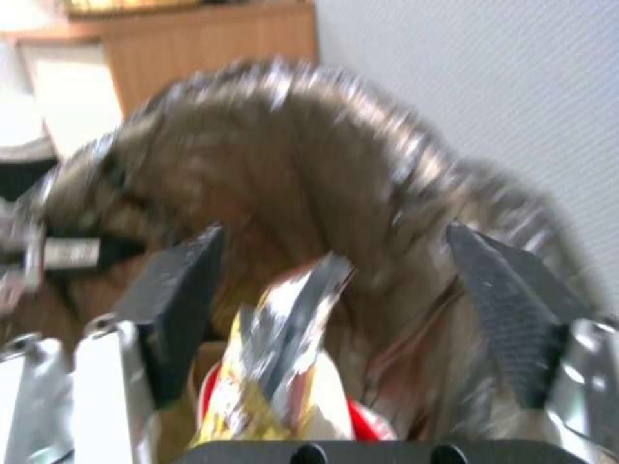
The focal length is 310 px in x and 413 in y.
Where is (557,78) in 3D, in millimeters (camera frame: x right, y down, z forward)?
(263, -122, 332)

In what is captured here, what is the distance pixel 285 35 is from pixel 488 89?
0.290 m

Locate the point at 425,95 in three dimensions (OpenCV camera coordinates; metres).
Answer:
(0.157, -0.139, 0.427)

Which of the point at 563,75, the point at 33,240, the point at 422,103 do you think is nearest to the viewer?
the point at 33,240

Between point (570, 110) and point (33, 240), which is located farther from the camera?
point (570, 110)

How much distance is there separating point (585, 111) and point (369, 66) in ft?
0.854

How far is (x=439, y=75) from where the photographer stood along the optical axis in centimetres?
40.6

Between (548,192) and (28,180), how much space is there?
2.753 ft

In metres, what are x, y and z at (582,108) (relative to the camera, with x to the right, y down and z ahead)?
(0.286, -0.096, 0.328)

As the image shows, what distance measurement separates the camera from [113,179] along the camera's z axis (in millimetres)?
195

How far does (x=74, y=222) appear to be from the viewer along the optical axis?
0.643ft

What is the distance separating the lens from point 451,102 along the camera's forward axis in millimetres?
409

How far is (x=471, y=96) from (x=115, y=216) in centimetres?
39.7

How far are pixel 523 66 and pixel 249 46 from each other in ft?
1.106

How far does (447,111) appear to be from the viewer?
0.415 meters

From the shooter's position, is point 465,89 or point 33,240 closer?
point 33,240

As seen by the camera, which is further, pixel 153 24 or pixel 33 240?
pixel 153 24

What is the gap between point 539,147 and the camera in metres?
0.364

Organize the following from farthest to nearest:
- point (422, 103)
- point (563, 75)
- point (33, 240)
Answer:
1. point (422, 103)
2. point (563, 75)
3. point (33, 240)

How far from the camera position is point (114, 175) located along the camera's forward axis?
0.195 metres

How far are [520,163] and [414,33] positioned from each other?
0.181m

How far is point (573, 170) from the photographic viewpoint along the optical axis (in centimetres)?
35.1

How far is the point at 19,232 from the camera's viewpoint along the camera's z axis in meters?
0.186
